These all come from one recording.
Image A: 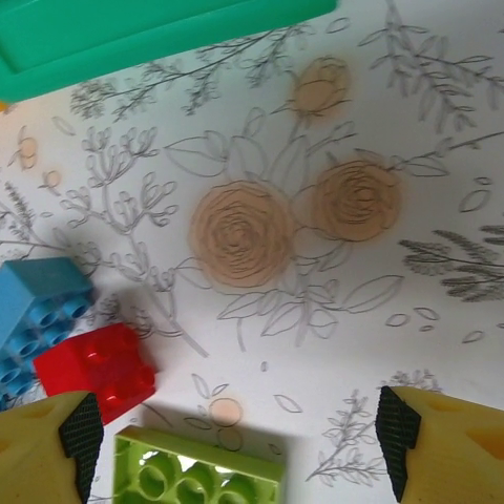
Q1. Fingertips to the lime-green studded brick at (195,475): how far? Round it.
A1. roughly 3 in

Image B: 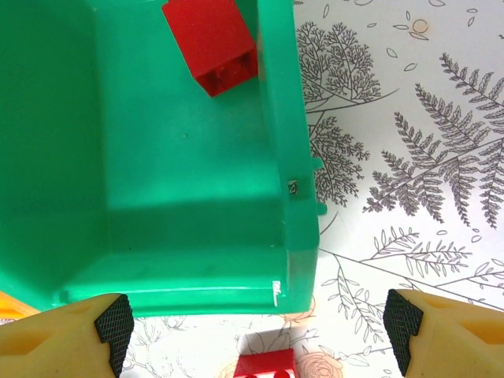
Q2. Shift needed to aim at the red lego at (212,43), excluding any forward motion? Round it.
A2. 1 in left; 3 in up

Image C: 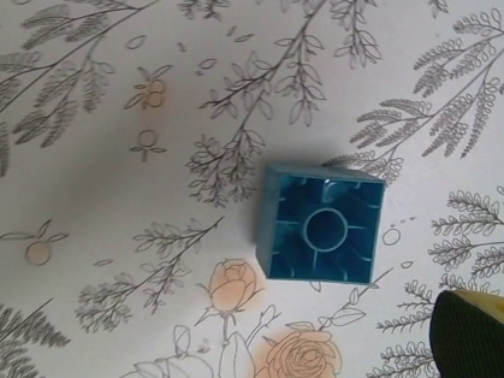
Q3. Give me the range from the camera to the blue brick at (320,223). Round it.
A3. roughly 6 in

